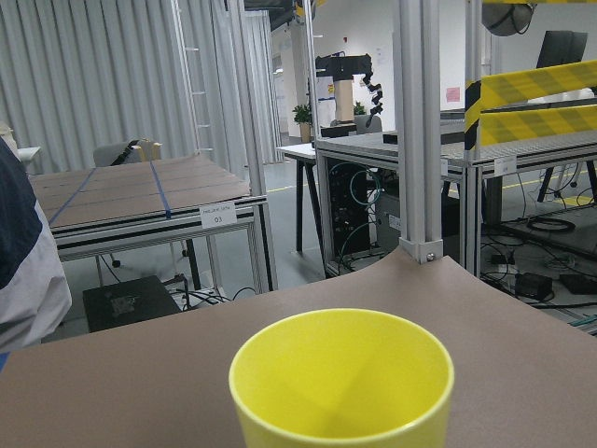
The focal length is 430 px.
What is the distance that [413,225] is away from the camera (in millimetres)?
434

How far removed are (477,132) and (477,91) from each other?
108 mm

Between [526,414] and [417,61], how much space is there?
298 millimetres

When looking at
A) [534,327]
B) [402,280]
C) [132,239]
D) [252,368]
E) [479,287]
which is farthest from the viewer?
[132,239]

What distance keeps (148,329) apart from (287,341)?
23.3 centimetres

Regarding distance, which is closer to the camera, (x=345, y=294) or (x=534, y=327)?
(x=534, y=327)

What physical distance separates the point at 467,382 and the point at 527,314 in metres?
0.107

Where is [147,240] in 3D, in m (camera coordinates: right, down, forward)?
(-0.329, 0.032, 0.947)

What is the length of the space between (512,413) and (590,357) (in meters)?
0.083

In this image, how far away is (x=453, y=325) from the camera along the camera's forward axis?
337mm

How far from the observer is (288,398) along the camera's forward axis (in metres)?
0.192

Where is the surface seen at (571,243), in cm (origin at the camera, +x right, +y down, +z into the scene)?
(151.5, 9.7, 239.8)

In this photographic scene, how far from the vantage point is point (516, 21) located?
152.0 centimetres

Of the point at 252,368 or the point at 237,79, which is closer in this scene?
the point at 252,368

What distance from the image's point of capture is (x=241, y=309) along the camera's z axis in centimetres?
40.4

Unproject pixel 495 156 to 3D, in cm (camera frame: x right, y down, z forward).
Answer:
(57.1, -20.1, 125.4)

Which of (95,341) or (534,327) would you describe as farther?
(95,341)

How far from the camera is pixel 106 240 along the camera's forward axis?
924 millimetres

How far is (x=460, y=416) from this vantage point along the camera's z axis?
0.244m

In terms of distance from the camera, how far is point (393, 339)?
0.624ft

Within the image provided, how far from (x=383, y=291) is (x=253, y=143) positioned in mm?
663

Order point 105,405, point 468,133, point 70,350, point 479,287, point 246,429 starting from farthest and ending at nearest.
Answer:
point 468,133, point 479,287, point 70,350, point 105,405, point 246,429

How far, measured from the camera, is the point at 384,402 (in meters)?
0.194
